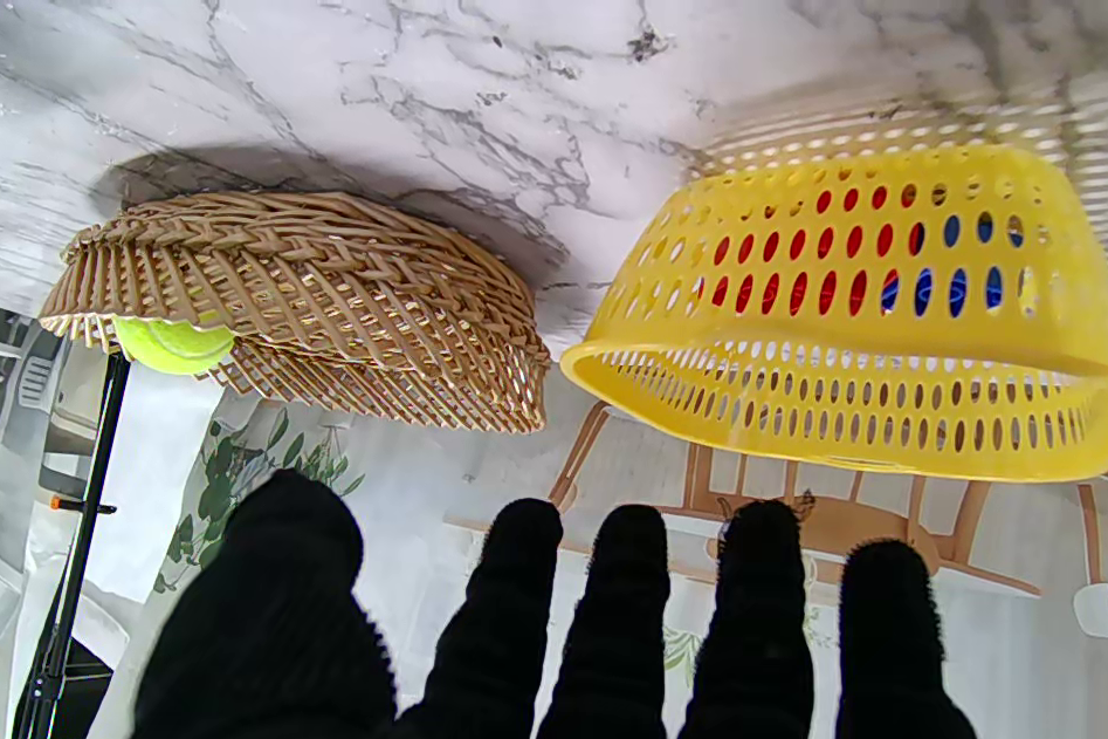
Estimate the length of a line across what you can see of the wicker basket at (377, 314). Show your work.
Actual size ≈ 25.0 cm
Edges: (64, 252), (538, 337)
Size in pixels = sqrt((538 - 64)^2 + (337 - 252)^2) = 482 px
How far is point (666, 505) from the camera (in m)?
0.714
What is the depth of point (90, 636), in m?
1.182
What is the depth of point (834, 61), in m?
0.152
